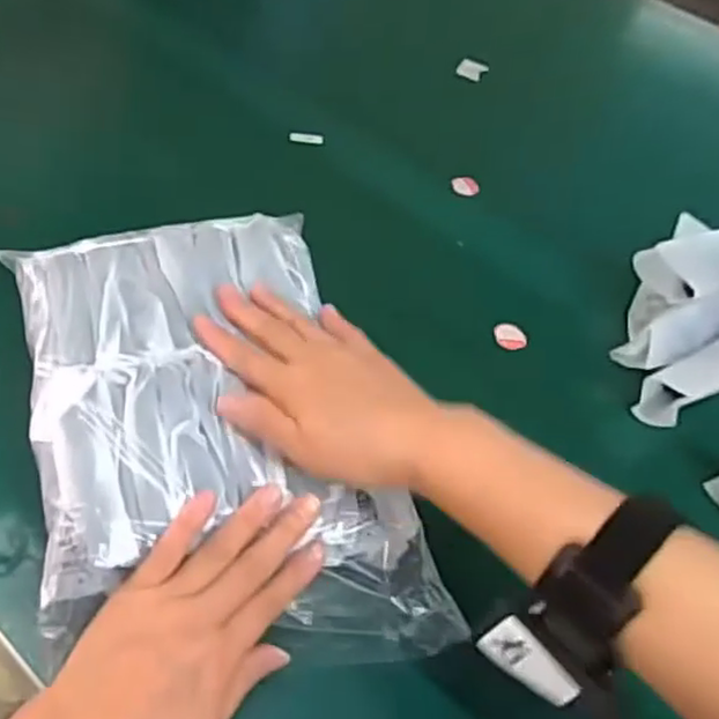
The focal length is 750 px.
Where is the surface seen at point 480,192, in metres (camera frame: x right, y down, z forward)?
(0.097, -0.150, 0.705)

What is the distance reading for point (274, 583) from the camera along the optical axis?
1.320ft

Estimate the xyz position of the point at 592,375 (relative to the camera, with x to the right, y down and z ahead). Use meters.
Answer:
(0.166, 0.011, 0.624)

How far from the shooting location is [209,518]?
396 mm

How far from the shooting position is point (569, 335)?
637mm

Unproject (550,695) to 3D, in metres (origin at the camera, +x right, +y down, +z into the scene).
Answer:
(0.079, 0.149, 0.363)

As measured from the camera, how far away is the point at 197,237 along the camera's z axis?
1.685 ft

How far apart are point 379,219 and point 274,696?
42.0 cm

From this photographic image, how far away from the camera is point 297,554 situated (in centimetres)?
41.6

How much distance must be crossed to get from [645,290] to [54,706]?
0.523 metres

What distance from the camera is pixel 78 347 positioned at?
0.435 meters

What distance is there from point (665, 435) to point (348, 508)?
0.896 ft

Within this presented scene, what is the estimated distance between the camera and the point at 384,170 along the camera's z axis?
70.8cm

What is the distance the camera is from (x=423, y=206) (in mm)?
695

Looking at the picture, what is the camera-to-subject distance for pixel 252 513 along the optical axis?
1.330 feet

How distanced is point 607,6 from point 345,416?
751 millimetres

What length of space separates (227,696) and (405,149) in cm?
51.4
